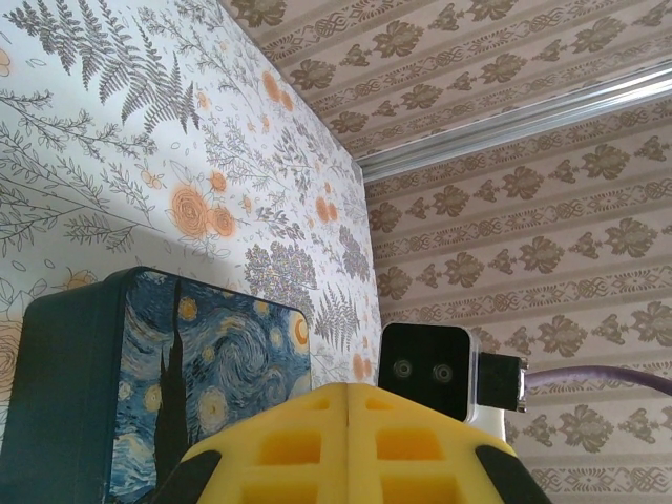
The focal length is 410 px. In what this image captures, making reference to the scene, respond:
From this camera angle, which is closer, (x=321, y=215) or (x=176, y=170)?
(x=176, y=170)

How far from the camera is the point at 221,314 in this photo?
9.31 inches

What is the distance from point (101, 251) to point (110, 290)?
9.1cm

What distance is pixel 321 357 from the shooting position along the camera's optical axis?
505 mm

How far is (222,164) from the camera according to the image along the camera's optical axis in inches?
15.63

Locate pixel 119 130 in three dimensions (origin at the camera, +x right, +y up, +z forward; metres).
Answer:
(-0.158, 0.087, 0.290)

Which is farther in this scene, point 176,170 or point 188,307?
point 176,170

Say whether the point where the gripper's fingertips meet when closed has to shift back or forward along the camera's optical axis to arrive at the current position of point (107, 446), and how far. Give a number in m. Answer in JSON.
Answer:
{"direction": "forward", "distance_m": 0.066}

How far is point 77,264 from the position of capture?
0.241 meters

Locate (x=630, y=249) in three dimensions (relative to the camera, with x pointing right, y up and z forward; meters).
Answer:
(0.470, 0.005, 0.654)

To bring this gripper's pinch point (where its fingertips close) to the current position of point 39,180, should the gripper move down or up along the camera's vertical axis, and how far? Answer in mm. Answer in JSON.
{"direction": "up", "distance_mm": 76}

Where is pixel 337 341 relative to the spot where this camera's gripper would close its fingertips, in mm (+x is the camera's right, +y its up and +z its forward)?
(-5, -87, 464)

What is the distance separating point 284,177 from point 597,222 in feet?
1.759

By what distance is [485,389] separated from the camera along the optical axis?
17.2cm

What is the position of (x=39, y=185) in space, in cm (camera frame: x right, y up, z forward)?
(-17.1, 3.8, 23.0)

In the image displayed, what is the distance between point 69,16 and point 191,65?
0.399ft

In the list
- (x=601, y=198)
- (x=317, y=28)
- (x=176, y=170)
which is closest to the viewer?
(x=176, y=170)

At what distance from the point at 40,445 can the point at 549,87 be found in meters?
0.820

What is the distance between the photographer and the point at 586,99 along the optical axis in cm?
71.9

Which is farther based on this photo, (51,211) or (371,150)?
(371,150)

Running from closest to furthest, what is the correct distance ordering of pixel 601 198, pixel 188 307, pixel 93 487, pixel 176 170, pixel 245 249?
pixel 93 487 < pixel 188 307 < pixel 176 170 < pixel 245 249 < pixel 601 198

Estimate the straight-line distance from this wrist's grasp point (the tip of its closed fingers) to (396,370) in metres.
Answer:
0.097

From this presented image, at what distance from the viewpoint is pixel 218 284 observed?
35.6 cm

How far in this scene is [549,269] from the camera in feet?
2.291

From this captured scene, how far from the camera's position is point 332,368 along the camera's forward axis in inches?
20.75

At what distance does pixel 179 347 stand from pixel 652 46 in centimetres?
80.8

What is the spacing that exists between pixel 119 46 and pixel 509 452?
362 millimetres
